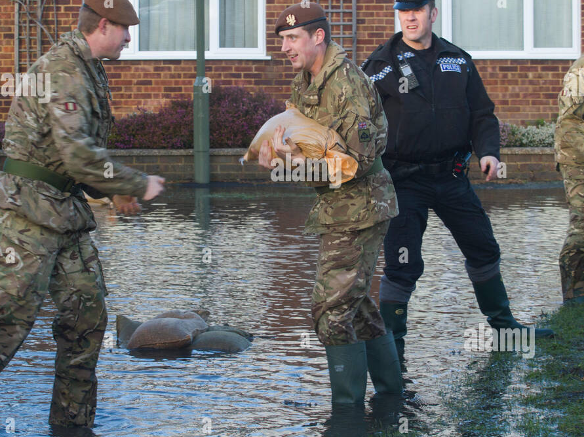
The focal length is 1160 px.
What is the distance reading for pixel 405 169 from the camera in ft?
22.4

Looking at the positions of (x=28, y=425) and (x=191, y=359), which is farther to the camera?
(x=191, y=359)

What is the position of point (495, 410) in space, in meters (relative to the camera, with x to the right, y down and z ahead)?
(1.02, 0.97, 5.87)

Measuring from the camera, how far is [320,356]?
279 inches

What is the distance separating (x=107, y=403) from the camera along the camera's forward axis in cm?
603

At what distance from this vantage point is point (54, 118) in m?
5.34

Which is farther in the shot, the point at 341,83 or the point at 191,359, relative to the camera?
the point at 191,359

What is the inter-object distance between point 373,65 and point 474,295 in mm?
2735

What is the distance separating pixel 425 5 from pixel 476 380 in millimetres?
2227

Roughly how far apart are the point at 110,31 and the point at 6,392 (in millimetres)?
2038

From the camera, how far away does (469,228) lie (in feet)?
23.0

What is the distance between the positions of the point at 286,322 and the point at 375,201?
2.50m

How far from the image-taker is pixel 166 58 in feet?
66.4

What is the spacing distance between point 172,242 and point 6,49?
9.74m

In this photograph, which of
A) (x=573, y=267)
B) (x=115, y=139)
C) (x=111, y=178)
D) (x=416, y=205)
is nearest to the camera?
(x=111, y=178)

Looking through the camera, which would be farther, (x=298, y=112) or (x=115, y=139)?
(x=115, y=139)

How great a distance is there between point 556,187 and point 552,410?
11.6 metres

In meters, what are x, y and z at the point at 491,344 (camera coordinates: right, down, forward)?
(1.26, 0.79, 7.32)

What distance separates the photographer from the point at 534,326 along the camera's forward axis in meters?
7.77

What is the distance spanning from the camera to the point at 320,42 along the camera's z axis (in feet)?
18.8

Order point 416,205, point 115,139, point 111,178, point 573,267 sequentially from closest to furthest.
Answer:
1. point 111,178
2. point 416,205
3. point 573,267
4. point 115,139

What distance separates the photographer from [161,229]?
12771mm

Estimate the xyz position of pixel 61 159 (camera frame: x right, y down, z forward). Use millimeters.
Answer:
(-1076, -274, 5440)
